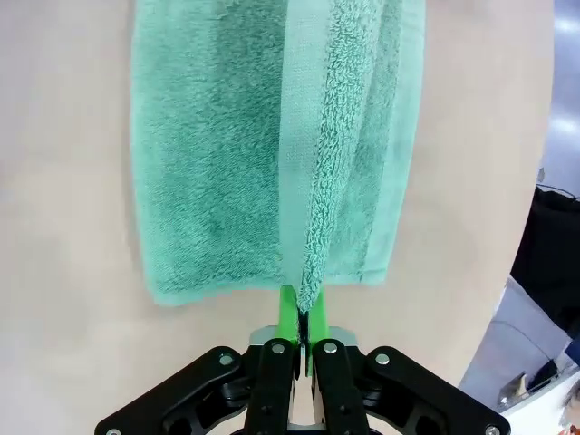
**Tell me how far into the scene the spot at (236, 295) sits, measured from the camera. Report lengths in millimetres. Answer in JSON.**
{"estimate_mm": 211}

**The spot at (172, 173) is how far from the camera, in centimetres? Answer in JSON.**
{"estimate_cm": 16.3}

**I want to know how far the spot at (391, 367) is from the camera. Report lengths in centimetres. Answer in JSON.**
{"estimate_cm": 9.4}

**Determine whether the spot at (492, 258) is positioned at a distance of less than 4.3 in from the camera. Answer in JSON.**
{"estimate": false}

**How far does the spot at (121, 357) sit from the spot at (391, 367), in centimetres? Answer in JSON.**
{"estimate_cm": 20.5}

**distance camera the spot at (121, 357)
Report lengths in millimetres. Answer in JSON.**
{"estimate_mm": 212}

